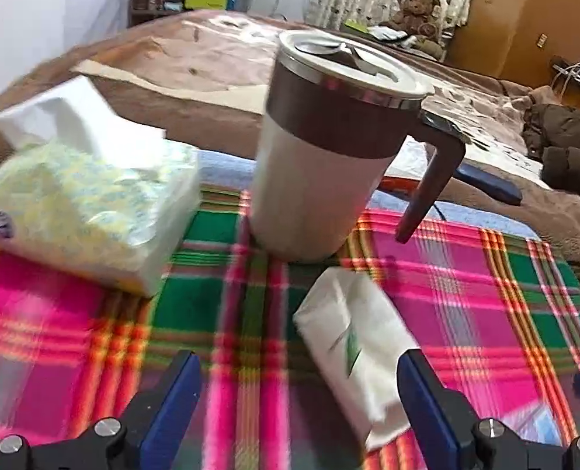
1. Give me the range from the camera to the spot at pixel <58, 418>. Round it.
12 centimeters
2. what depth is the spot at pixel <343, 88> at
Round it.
15 centimeters
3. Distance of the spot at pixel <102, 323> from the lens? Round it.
17 centimeters
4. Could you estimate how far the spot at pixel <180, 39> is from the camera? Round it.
81 centimeters
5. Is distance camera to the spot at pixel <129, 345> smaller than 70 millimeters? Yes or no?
No
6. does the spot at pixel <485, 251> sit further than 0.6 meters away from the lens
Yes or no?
No
